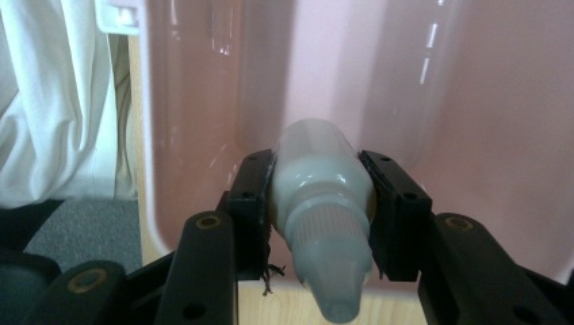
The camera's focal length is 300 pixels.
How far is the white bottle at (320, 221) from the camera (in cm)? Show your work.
Physical size ~ 2.6 cm
Endpoints: (274, 221), (370, 221)
Apparent size = 370 - 274 = 96 px
Distance from the camera = focal length * physical size / apparent size = 300 * 2.6 / 96 = 8.1 cm
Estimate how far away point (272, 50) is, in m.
0.201
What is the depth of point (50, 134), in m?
0.234
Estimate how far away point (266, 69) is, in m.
0.206
